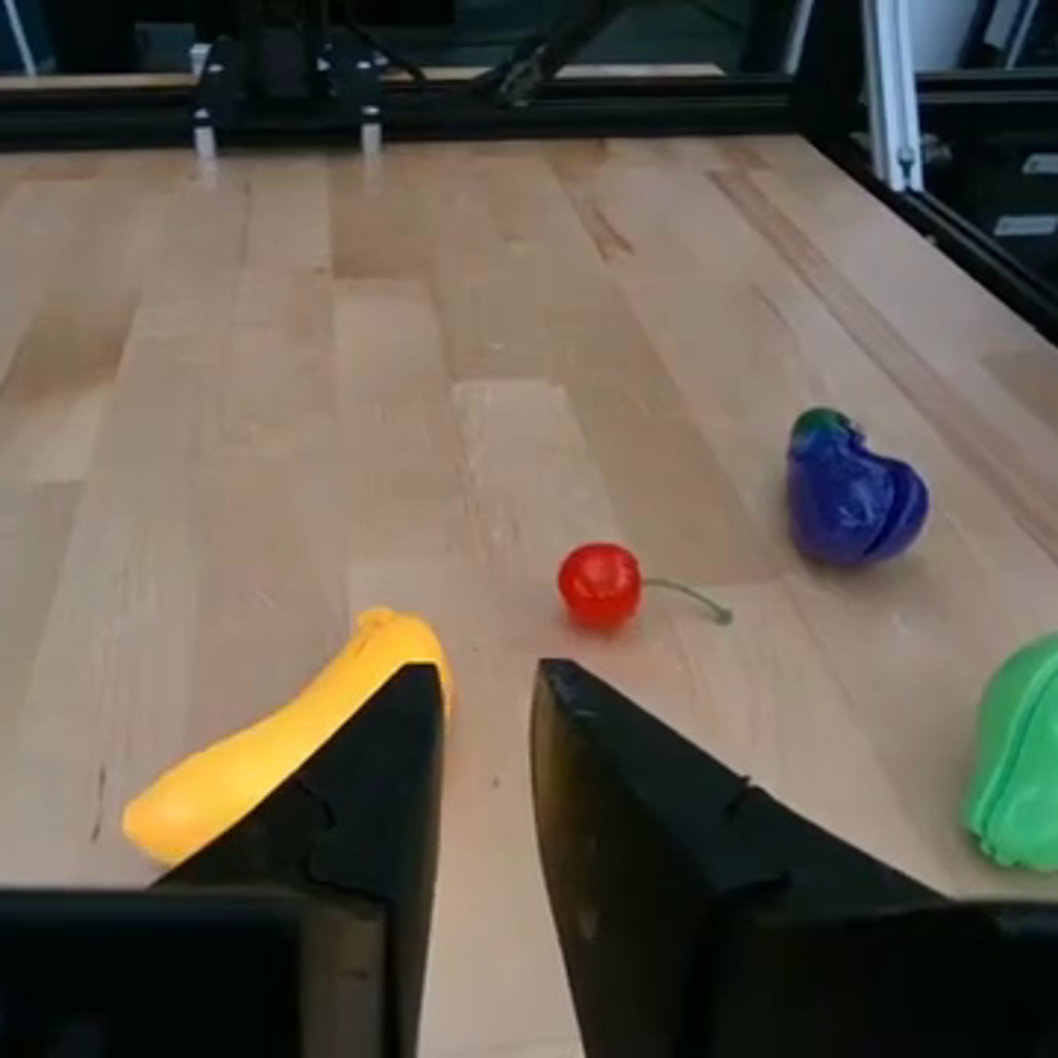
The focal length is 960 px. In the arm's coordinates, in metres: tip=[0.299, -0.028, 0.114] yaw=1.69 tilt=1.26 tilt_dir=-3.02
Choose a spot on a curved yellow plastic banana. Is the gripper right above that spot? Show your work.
Curved yellow plastic banana: at (227, 777)
Where the gripper would land: below the image
Offset right in the image ≈ -0.050 m
Offset up in the image ≈ 0.062 m
Image right, in the arm's axes = (cos(yaw), sin(yaw)) = (cos(1.69), sin(1.69)) = (-0.119, 0.993)
Image up, in the arm's axes = (-sin(yaw), cos(yaw)) = (-0.993, -0.119)
Move = offset right × image right + offset up × image up = -0.050 × (-0.119, 0.993) + 0.062 × (-0.993, -0.119) = (-0.056, -0.057) m
Target = tip + move = (0.299, -0.028) + (-0.056, -0.057) = (0.243, -0.085) m
Distance to move = √((-0.056)² + (-0.057)²) = 0.080 m
Lined up (within 0.02 m)? 0.080 ≥ 0.02, so no
